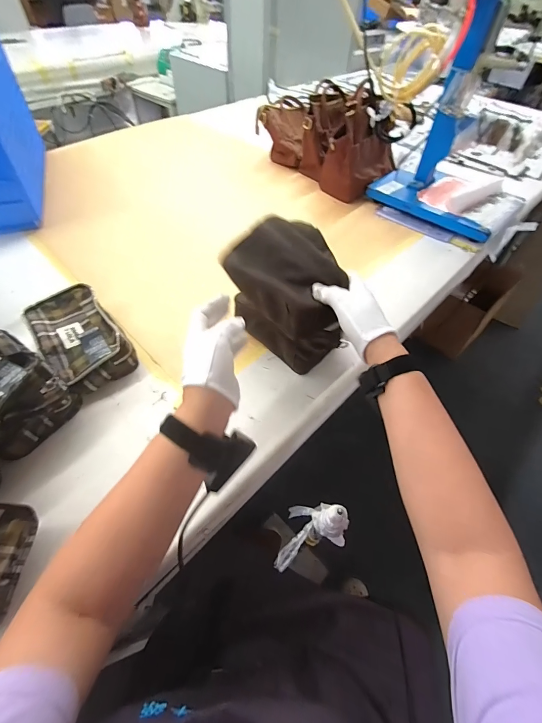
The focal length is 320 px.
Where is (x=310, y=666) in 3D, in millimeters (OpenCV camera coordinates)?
(57, 442, 464)

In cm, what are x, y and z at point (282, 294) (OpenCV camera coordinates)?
(1.5, -8.7, 41.3)

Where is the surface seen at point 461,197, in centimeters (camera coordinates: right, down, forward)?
(51.2, -43.9, 86.0)

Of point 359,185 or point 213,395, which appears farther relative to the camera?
point 359,185

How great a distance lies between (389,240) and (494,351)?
1194 millimetres

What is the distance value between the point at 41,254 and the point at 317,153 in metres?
0.803

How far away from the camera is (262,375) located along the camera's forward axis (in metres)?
0.546

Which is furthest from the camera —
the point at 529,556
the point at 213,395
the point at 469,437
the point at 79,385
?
the point at 469,437

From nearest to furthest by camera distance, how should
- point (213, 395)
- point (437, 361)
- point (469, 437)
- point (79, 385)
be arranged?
point (213, 395), point (79, 385), point (469, 437), point (437, 361)

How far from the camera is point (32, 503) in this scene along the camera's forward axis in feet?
1.355

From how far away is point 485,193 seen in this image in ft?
2.835

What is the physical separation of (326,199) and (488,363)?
123.3 centimetres

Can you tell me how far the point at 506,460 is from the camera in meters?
1.390

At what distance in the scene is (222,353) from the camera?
0.326 metres

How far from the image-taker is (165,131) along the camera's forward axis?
48.58 inches

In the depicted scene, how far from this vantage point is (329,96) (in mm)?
977

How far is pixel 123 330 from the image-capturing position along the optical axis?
56.7cm

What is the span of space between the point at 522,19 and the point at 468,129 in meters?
1.804

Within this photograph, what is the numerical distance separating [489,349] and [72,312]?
1.827 metres

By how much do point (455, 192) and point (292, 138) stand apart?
0.535 meters

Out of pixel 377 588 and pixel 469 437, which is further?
pixel 469 437

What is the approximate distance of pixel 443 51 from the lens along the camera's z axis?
25.83 inches
